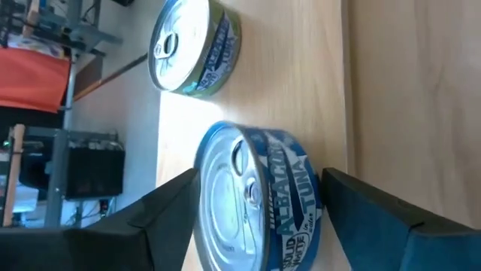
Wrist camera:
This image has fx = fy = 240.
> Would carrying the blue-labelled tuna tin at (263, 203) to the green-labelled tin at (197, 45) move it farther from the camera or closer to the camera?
Farther
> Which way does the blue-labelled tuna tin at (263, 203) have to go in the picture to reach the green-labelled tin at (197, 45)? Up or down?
Up
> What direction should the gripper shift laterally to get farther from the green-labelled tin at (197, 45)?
Right
